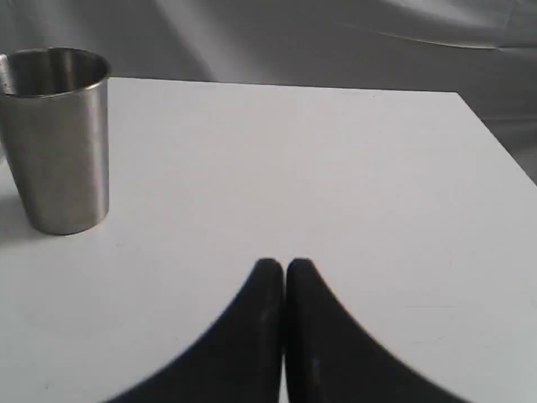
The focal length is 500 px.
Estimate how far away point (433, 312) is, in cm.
35.8
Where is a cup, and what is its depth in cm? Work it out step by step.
Pixel: (41, 85)
Endpoints: (40, 48), (40, 230)
Apparent size = 230 - 48 = 182 px
Actual size ≈ 13.4 cm
Distance from the camera = focal length × actual size / apparent size = 500 × 13.4 / 182 = 36.8 cm
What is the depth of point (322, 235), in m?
0.416
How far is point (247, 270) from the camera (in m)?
0.374
